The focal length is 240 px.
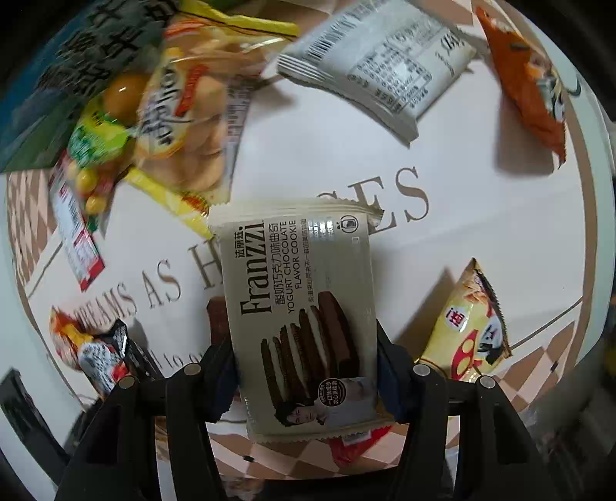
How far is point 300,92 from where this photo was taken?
0.119m

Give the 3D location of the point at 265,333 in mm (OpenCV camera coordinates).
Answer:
(-16, 26, 83)

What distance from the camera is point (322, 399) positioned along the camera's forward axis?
3.20 inches

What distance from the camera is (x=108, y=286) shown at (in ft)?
0.566

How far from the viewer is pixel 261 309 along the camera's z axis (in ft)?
0.273

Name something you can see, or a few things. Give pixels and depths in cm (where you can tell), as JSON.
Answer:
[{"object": "pale yellow bag", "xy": [470, 328], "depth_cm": 10.8}, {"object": "cloth", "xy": [481, 216], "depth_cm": 12.2}, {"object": "beige Franzzi chocolate cookie pack", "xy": [304, 308], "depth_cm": 8.4}, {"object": "white packet", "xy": [377, 66]}]

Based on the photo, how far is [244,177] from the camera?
13.7cm

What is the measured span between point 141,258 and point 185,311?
60 mm

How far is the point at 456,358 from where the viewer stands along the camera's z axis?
109 mm

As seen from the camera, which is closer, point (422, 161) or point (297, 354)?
point (297, 354)

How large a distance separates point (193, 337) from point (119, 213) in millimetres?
126

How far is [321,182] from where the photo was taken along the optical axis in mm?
132

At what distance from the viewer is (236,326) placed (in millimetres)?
83

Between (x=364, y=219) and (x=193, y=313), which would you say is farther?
(x=193, y=313)

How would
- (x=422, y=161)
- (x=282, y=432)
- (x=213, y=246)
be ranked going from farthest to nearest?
1. (x=213, y=246)
2. (x=422, y=161)
3. (x=282, y=432)

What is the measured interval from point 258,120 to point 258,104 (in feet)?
0.039

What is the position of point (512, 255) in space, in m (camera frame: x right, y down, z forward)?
(0.145, -0.004, 0.124)

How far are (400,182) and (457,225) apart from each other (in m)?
0.045
